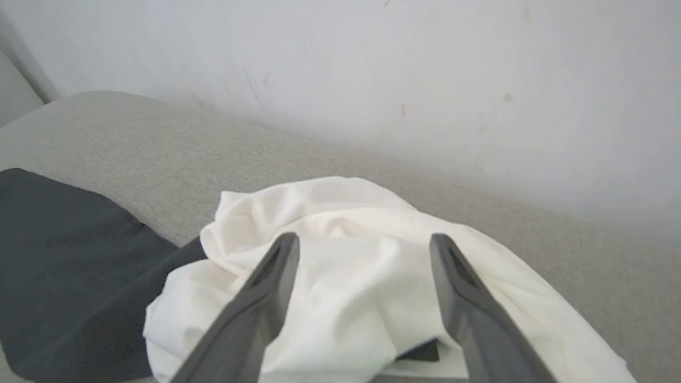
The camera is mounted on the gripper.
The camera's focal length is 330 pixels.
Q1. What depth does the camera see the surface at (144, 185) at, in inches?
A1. 13.5

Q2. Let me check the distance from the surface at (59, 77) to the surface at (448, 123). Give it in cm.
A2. 95.9

